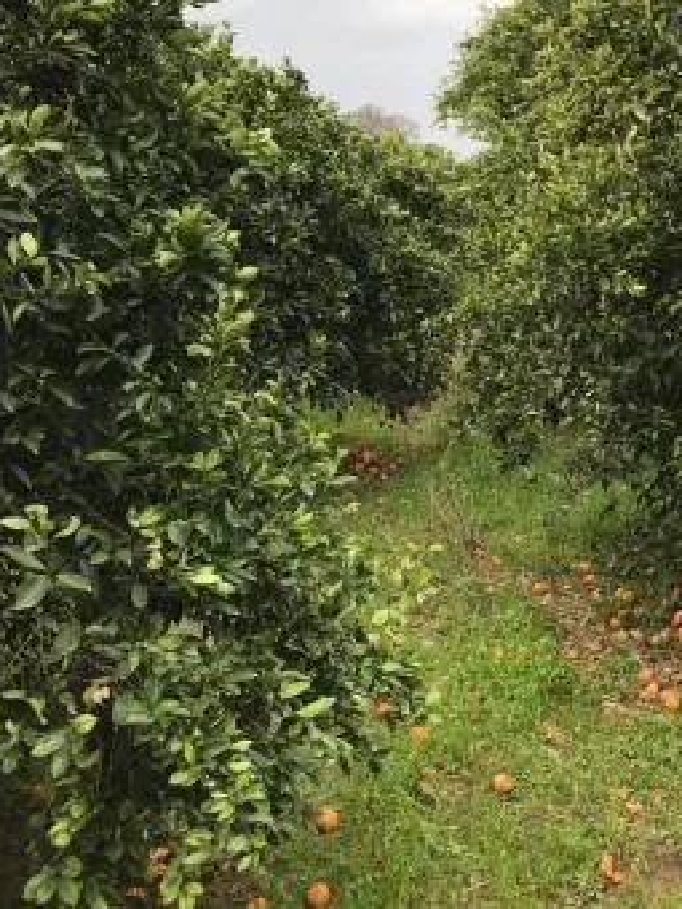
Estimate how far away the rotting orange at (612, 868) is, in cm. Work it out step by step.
Edges: (607, 852), (607, 888)
Real size ≈ 13.6 cm
Apparent size = 888 - 852 = 36 px
Focal length ≈ 1330 px
Depth = focal length * real size / apparent size = 1330 * 13.6 / 36 = 502.4 cm
